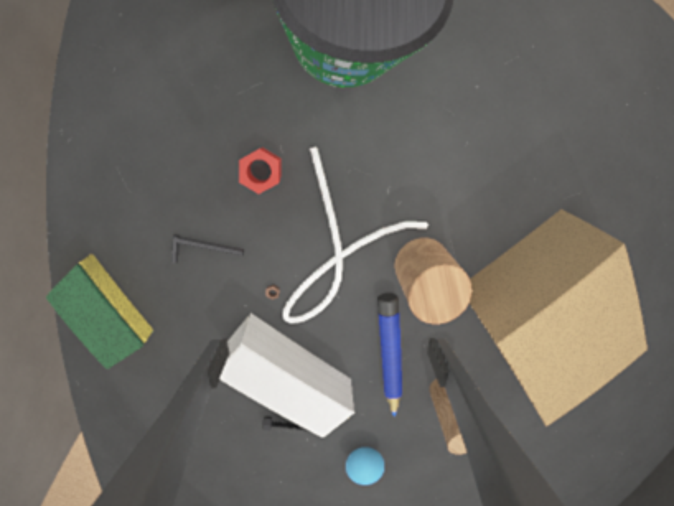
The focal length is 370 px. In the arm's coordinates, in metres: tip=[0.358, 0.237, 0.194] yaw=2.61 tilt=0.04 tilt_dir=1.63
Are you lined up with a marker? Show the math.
Marker: at (391, 346)
Spot straight below the gripper: (325, 248)
Offset right in the picture ~ 0.051 m
Offset up in the picture ~ -0.077 m
Picture right, in the arm's axes = (cos(yaw), sin(yaw)) = (cos(2.61), sin(2.61)) = (-0.862, 0.507)
Picture up, in the arm's axes = (-sin(yaw), cos(yaw)) = (-0.507, -0.862)
Move = offset right * picture right + offset up * picture up = 0.051 * (-0.862, 0.507) + (-0.077) * (-0.507, -0.862) = (-0.005, 0.092) m
Target = tip + move = (0.358, 0.237) + (-0.005, 0.092) = (0.353, 0.329) m
Length of the move = sqrt((-0.005)**2 + 0.092**2) = 0.092 m
Lined up (within 0.02 m)? 0.092 >= 0.02, so no
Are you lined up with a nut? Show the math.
Nut: at (251, 178)
Spot straight below the gripper: (325, 248)
Offset right in the picture ~ -0.049 m
Offset up in the picture ~ 0.054 m
Picture right, in the arm's axes = (cos(yaw), sin(yaw)) = (cos(2.61), sin(2.61)) = (-0.862, 0.507)
Picture up, in the arm's axes = (-sin(yaw), cos(yaw)) = (-0.507, -0.862)
Move = offset right * picture right + offset up * picture up = -0.049 * (-0.862, 0.507) + 0.054 * (-0.507, -0.862) = (0.015, -0.071) m
Target = tip + move = (0.358, 0.237) + (0.015, -0.071) = (0.373, 0.166) m
Length of the move = sqrt(0.015**2 + (-0.071)**2) = 0.073 m
Lined up (within 0.02 m)? 0.073 >= 0.02, so no
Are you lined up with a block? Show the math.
Block: at (287, 378)
Spot straight below the gripper: (325, 248)
Offset right in the picture ~ -0.029 m
Offset up in the picture ~ -0.083 m
Picture right, in the arm's axes = (cos(yaw), sin(yaw)) = (cos(2.61), sin(2.61)) = (-0.862, 0.507)
Picture up, in the arm's axes = (-sin(yaw), cos(yaw)) = (-0.507, -0.862)
Move = offset right * picture right + offset up * picture up = -0.029 * (-0.862, 0.507) + (-0.083) * (-0.507, -0.862) = (0.067, 0.057) m
Target = tip + move = (0.358, 0.237) + (0.067, 0.057) = (0.425, 0.294) m
Length of the move = sqrt(0.067**2 + 0.057**2) = 0.088 m
Lined up (within 0.02 m)? 0.088 >= 0.02, so no
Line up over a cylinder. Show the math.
Cylinder: at (432, 281)
Spot straight below the gripper: (325, 248)
Offset right in the picture ~ 0.066 m
Offset up in the picture ~ -0.002 m
Picture right, in the arm's axes = (cos(yaw), sin(yaw)) = (cos(2.61), sin(2.61)) = (-0.862, 0.507)
Picture up, in the arm's axes = (-sin(yaw), cos(yaw)) = (-0.507, -0.862)
Move = offset right * picture right + offset up * picture up = 0.066 * (-0.862, 0.507) + (-0.002) * (-0.507, -0.862) = (-0.056, 0.035) m
Target = tip + move = (0.358, 0.237) + (-0.056, 0.035) = (0.302, 0.272) m
Length of the move = sqrt((-0.056)**2 + 0.035**2) = 0.066 m
Lined up already (within 0.02 m)? 0.066 >= 0.02, so no
